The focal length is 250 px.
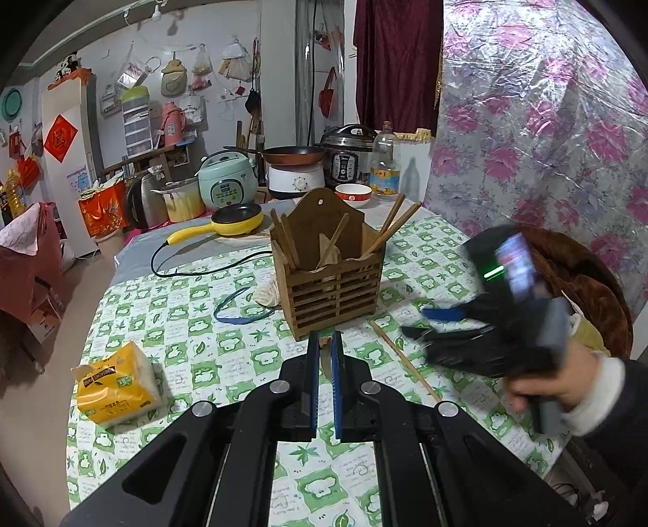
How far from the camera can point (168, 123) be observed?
1356mm

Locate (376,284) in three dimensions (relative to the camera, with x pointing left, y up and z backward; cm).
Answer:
(-7.7, -1.2, -37.3)

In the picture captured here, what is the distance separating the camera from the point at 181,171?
1.652m

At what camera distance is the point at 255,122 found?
187.9 centimetres

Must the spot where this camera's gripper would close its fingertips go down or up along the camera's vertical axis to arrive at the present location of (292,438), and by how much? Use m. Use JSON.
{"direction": "down", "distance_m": 0.018}

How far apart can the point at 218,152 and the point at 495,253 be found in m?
0.914

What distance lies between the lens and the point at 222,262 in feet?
1.718

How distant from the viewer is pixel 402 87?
0.746m

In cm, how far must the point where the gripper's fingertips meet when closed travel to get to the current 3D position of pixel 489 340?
12.1

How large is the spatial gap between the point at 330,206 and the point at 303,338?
194 mm

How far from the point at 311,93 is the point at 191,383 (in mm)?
2217

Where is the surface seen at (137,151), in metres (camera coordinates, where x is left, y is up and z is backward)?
(1.471, 0.982, -1.354)

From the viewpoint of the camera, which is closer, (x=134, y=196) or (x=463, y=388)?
(x=463, y=388)

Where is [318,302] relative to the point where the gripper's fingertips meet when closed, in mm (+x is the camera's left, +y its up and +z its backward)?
(9, -1, -210)

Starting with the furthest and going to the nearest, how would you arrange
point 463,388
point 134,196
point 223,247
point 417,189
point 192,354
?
point 417,189 > point 134,196 > point 223,247 > point 192,354 > point 463,388

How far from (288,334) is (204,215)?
0.704 metres

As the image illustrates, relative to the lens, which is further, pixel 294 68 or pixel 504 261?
pixel 294 68

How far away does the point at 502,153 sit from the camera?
1.649ft

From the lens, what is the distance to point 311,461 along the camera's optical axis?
217 mm

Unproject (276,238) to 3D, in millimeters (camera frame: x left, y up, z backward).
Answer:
(65, 50, -320)

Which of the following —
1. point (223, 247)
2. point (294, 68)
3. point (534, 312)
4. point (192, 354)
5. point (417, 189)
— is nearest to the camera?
point (534, 312)

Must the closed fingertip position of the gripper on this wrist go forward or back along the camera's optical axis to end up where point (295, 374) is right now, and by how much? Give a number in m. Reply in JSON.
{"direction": "back", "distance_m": 0.036}

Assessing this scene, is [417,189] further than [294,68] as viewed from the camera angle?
No

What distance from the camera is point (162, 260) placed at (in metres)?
0.537

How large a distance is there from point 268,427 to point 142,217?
102.5cm

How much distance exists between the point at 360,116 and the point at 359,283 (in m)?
0.994

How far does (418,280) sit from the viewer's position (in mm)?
465
